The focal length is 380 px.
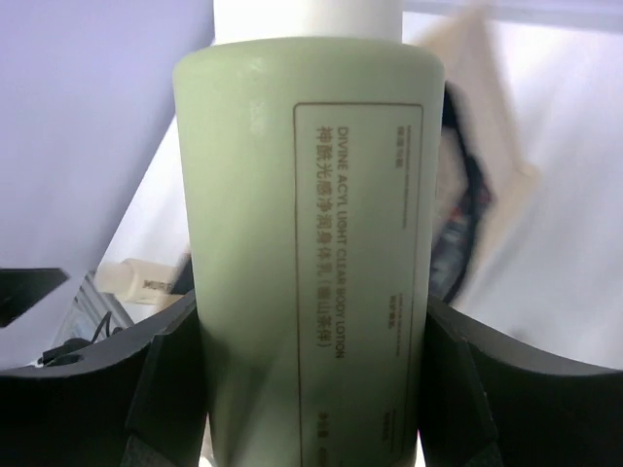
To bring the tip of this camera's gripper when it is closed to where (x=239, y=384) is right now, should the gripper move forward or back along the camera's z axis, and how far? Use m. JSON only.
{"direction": "back", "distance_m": 0.059}

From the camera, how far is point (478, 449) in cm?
7.1

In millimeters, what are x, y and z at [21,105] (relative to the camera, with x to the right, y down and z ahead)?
(-533, -240, 685)

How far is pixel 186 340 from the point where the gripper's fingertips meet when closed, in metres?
0.060

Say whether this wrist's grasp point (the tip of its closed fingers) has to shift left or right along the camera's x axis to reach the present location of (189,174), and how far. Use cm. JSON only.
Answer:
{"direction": "left", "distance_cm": 2.6}

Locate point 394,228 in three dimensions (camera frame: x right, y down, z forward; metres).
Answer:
(0.017, -0.002, 0.081)

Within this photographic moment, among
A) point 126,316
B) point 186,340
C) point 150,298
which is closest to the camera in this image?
point 186,340

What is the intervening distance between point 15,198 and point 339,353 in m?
0.889

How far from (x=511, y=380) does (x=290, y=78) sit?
0.063 m

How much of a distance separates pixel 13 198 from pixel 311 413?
2.904ft

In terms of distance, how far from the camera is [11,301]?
43.8 centimetres

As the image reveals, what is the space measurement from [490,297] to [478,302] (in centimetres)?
1.3

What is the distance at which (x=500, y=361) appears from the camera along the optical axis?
0.227ft

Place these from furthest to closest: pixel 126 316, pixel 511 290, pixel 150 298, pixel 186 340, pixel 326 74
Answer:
pixel 126 316, pixel 150 298, pixel 511 290, pixel 186 340, pixel 326 74

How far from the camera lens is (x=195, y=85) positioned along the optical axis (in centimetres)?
7.7

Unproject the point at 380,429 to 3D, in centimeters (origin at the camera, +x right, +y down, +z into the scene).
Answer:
(1.6, 4.7, 9.3)

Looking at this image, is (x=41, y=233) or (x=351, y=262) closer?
(x=351, y=262)

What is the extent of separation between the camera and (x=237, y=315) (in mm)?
85

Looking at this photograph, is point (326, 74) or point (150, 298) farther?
point (150, 298)

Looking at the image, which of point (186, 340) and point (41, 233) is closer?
point (186, 340)

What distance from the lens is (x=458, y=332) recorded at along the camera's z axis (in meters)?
0.090

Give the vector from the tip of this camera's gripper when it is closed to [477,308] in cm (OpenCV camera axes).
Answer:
(18.0, 5.9, 26.8)

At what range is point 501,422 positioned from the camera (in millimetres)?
62

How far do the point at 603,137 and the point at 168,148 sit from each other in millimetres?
771

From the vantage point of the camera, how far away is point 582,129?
398 mm

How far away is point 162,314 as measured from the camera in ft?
0.350
